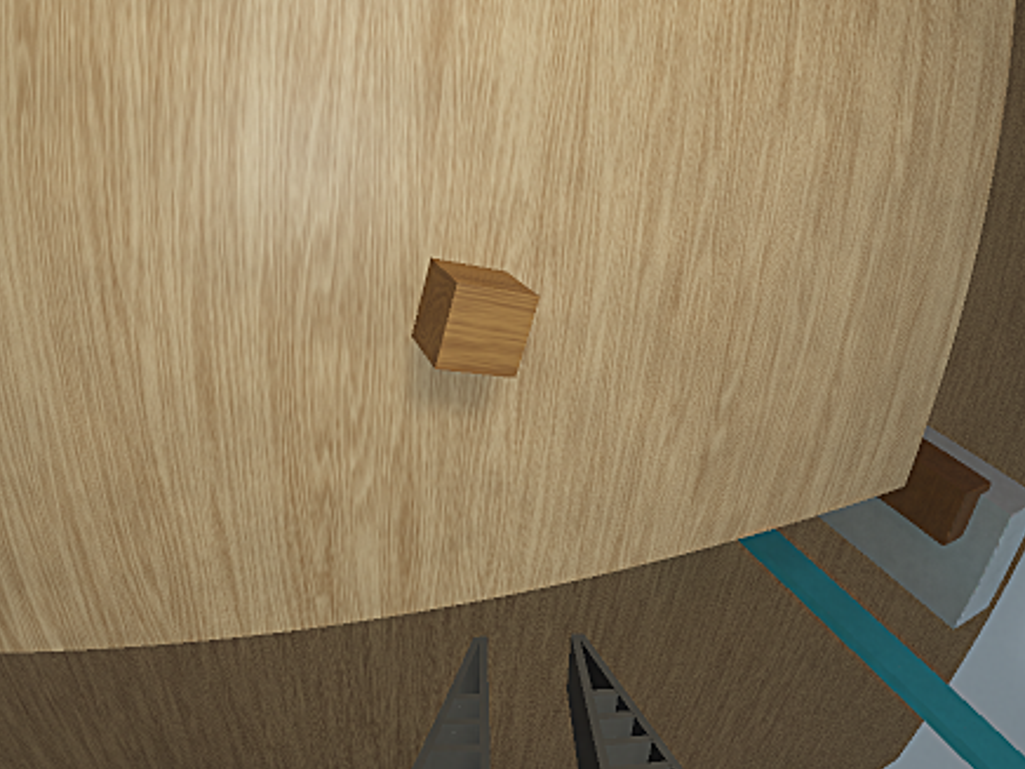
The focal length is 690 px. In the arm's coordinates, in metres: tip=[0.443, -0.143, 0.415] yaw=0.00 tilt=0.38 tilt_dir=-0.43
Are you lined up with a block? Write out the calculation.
Block: at (473, 318)
Going straight down, the gripper lands at: (316, 262)
Offset right in the picture ~ 0.082 m
Offset up in the picture ~ -0.030 m
Picture right, in the arm's axes = (cos(yaw), sin(yaw)) = (cos(0.00), sin(0.00)) = (1.000, 0.000)
Picture up, in the arm's axes = (-sin(yaw), cos(yaw)) = (0.000, 1.000)
Move = offset right * picture right + offset up * picture up = 0.082 * (1.000, 0.000) + (-0.030) * (0.000, 1.000) = (0.082, -0.030) m
New position = tip + move = (0.443, -0.143) + (0.082, -0.030) = (0.525, -0.173) m
Distance to move = sqrt(0.082**2 + (-0.030)**2) = 0.087 m
Lined up (within 0.02 m)? 0.087 >= 0.02, so no
